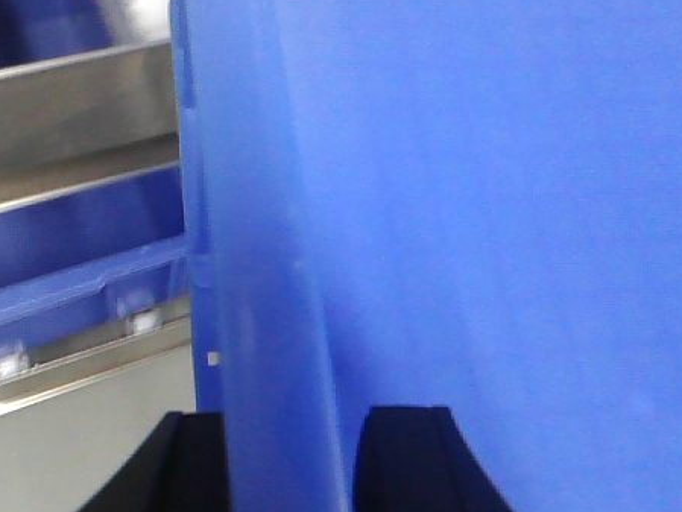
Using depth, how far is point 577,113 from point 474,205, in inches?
2.6 in
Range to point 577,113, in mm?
323 mm
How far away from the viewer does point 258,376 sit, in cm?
9.6 cm
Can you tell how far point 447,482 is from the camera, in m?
0.090 m
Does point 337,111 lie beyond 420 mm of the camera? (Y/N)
N
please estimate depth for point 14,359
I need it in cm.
88.8 cm
